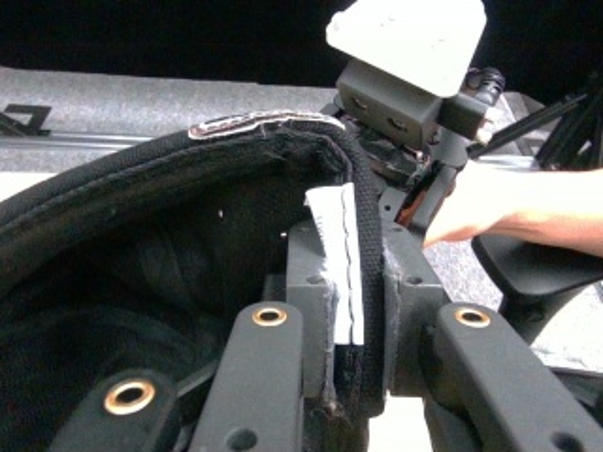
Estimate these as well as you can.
Q: Point to a white label. It may not be in the frame, in which case answer unknown.
A: 338,255
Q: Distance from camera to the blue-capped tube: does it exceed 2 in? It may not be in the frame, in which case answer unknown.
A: unknown
